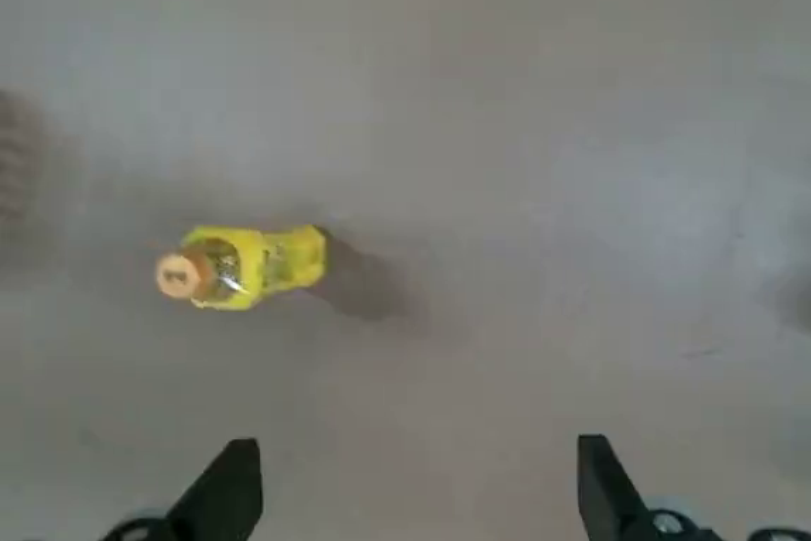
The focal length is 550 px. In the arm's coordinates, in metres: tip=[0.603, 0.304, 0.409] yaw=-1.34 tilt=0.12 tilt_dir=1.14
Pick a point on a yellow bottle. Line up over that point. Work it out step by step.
Yellow bottle: pixel (223, 269)
Where the gripper would land: (485, 286)
Gap right in the image ≈ -0.172 m
Gap up in the image ≈ 0.033 m
Image right, in the arm's axes = (cos(yaw), sin(yaw)) = (cos(-1.34), sin(-1.34)) = (0.229, -0.973)
Image up, in the arm's axes = (-sin(yaw), cos(yaw)) = (0.973, 0.229)
Move = gap right · image right + gap up · image up = -0.172 · (0.229, -0.973) + 0.033 · (0.973, 0.229) = (-0.007, 0.175) m
Target = tip + move = (0.603, 0.304) + (-0.007, 0.175) = (0.596, 0.479) m
Length of the move = √((-0.007)² + 0.175²) = 0.175 m
Lined up before moving (within 0.02 m)? 0.175 ≥ 0.02, so no
